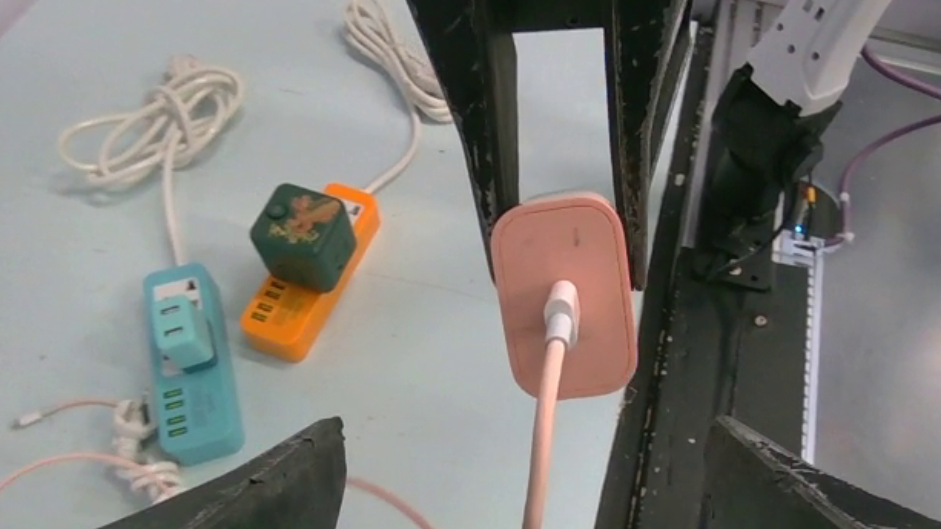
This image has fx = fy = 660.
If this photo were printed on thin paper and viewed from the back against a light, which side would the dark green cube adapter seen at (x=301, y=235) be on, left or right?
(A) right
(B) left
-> (A)
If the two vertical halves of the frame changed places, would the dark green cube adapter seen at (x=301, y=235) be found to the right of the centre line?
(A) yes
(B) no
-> (A)
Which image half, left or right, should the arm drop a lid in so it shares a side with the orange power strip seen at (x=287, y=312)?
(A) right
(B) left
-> (B)
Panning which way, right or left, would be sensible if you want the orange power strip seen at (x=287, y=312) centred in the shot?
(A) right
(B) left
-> (B)
